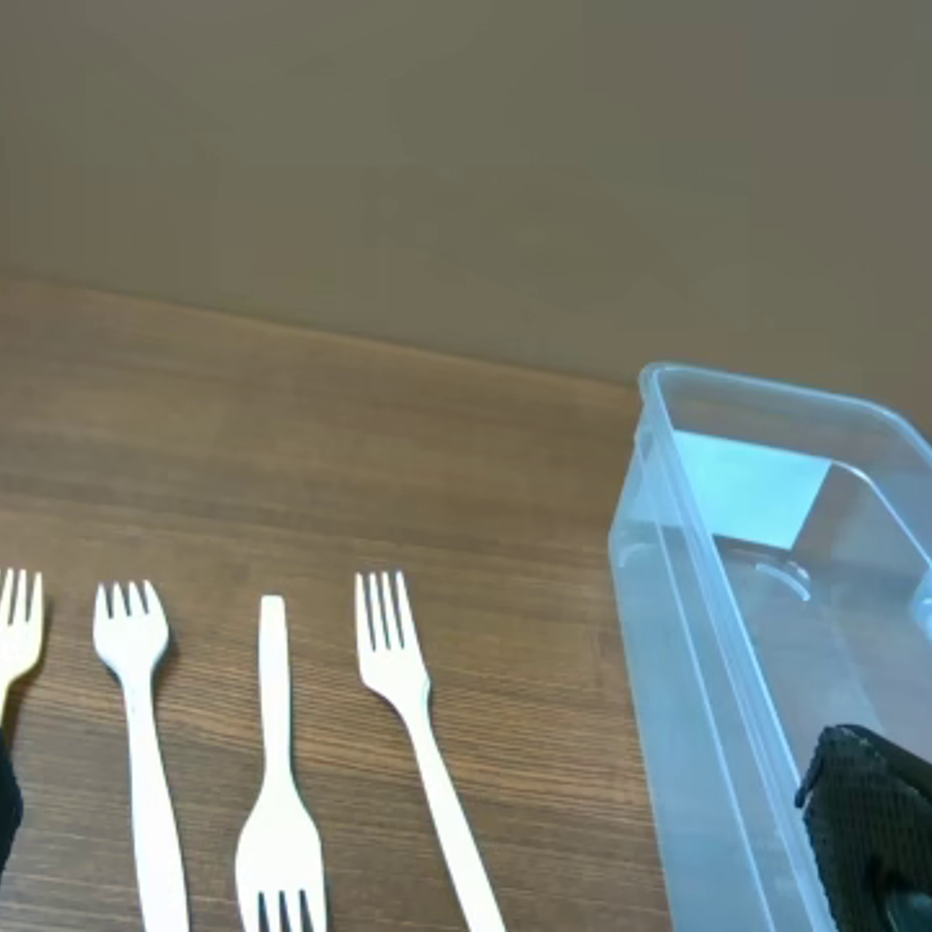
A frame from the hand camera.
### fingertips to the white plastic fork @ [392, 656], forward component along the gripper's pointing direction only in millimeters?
209 mm

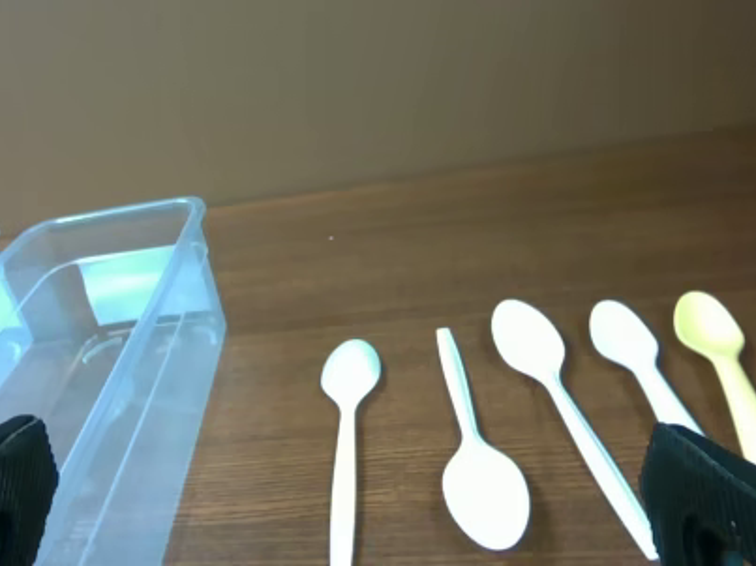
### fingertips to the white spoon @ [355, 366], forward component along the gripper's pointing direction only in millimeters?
235 mm

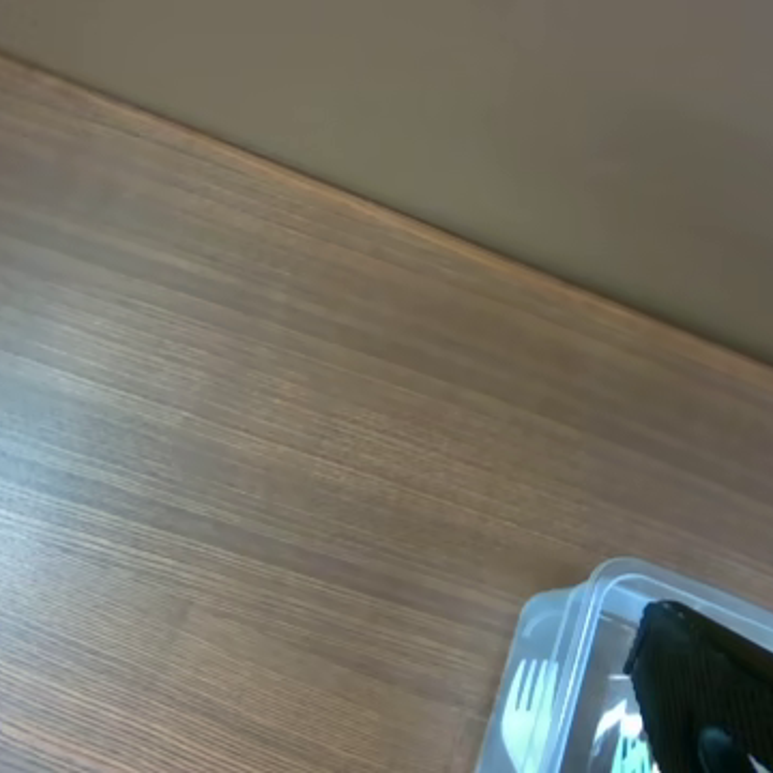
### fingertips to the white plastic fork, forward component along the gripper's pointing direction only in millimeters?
199 mm

